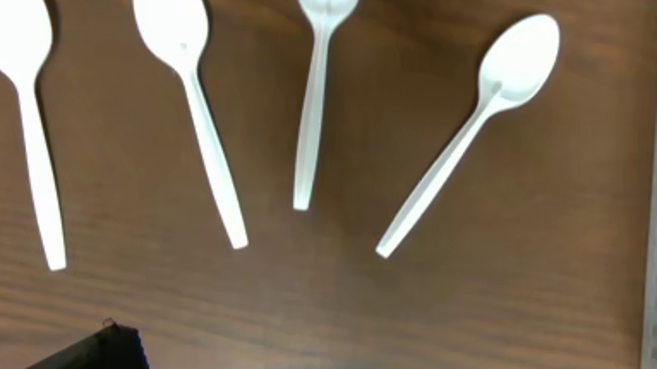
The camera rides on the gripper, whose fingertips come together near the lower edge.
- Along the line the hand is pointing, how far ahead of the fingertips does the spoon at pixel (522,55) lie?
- 25.3cm
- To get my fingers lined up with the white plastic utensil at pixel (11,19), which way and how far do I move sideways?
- Left by 21.3cm
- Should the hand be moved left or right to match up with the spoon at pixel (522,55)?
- Right
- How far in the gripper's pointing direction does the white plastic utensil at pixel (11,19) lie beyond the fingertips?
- 23.5cm
